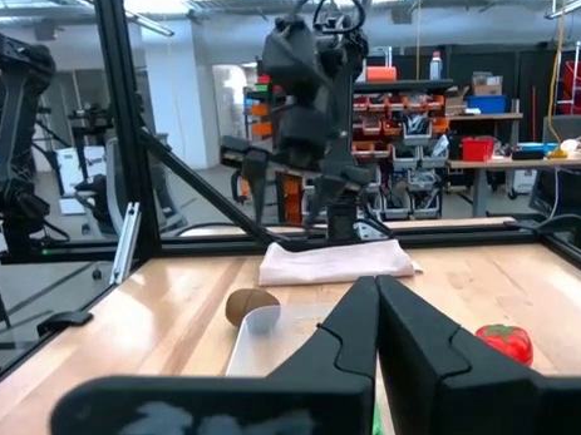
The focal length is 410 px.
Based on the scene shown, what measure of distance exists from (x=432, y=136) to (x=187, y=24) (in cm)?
368.2

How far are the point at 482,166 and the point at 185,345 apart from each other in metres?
1.88

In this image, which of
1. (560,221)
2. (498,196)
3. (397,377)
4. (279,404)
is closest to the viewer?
(279,404)

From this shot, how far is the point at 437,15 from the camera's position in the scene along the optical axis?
143.08 inches

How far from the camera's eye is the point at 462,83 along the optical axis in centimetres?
349.5

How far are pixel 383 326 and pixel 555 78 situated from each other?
13.684ft

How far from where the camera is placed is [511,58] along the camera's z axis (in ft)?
11.19

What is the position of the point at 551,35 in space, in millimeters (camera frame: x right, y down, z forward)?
(2362, -1653, 3450)

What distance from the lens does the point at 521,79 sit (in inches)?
134.13

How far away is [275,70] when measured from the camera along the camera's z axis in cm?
45.1

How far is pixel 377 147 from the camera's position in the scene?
2071 mm

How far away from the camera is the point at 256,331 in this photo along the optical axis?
47.4 cm

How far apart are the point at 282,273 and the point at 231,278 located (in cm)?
8.5

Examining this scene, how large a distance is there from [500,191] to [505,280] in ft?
10.71

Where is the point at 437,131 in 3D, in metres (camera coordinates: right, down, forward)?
(0.743, -0.438, 1.994)

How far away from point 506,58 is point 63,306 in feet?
12.57

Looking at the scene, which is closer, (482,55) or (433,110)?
(433,110)

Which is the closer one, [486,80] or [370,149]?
[370,149]

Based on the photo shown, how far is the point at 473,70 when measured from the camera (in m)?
3.47

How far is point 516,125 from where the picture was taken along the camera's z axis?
11.035ft

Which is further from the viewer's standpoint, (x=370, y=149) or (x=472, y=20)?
(x=472, y=20)

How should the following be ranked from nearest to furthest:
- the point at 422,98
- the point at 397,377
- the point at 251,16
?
the point at 397,377, the point at 422,98, the point at 251,16

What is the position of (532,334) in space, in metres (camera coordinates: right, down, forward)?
(0.268, 0.130, 0.422)
